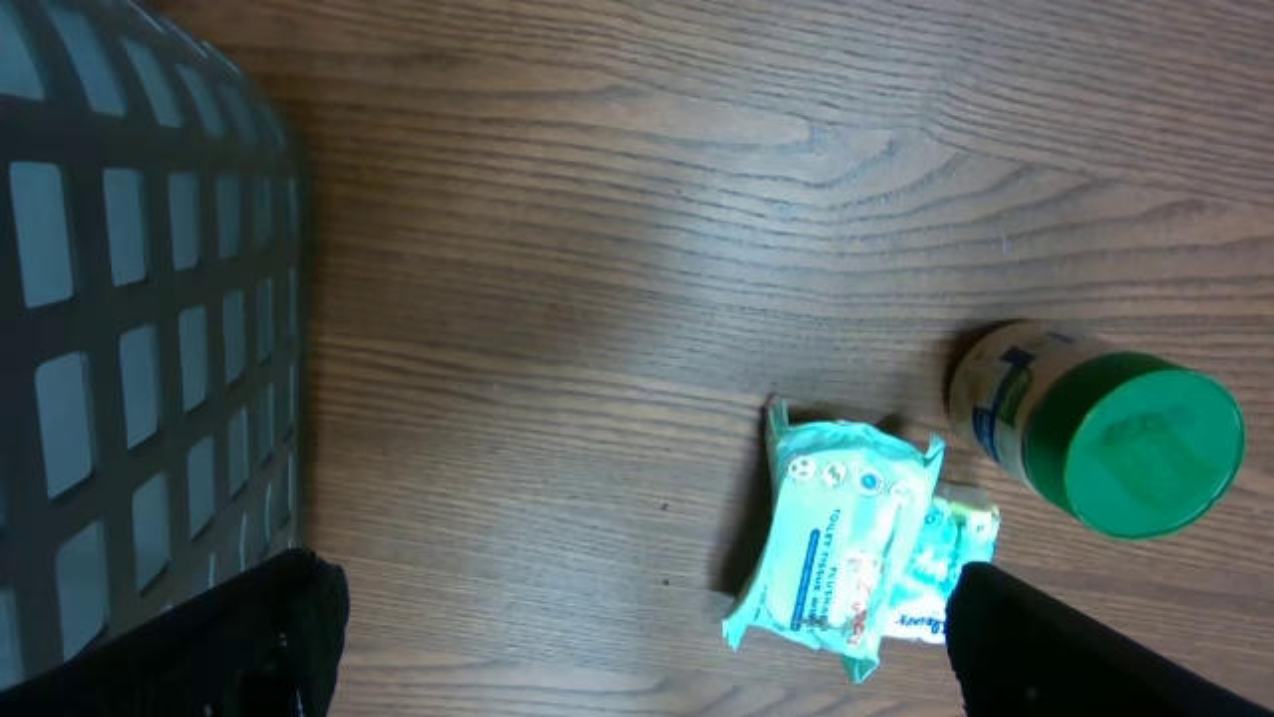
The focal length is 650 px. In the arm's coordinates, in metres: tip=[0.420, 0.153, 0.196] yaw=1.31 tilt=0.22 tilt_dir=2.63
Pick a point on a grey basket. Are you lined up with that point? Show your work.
Grey basket: pixel (152, 190)
Where the gripper would land: (612, 329)
Error right in the picture ≈ -0.102 m
Error up in the picture ≈ 0.058 m
Picture right, in the arm's axes = (cos(yaw), sin(yaw)) = (cos(1.31), sin(1.31)) = (0.258, 0.966)
Picture up, in the arm's axes = (-sin(yaw), cos(yaw)) = (-0.966, 0.258)
Move = error right · picture right + error up · picture up = -0.102 · (0.258, 0.966) + 0.058 · (-0.966, 0.258) = (-0.082, -0.084) m
New position = tip + move = (0.420, 0.153) + (-0.082, -0.084) = (0.338, 0.069) m
Distance to move = √((-0.082)² + (-0.084)²) = 0.117 m
Lined up (within 0.02 m)? 0.117 ≥ 0.02, so no
